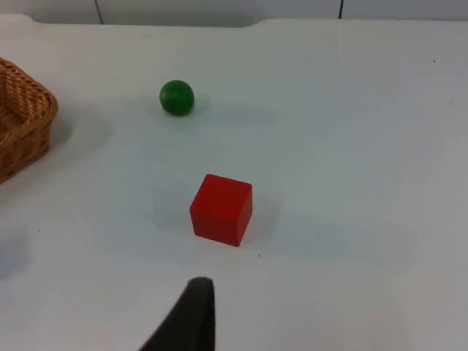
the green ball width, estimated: 4.4cm
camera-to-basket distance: 55.5cm
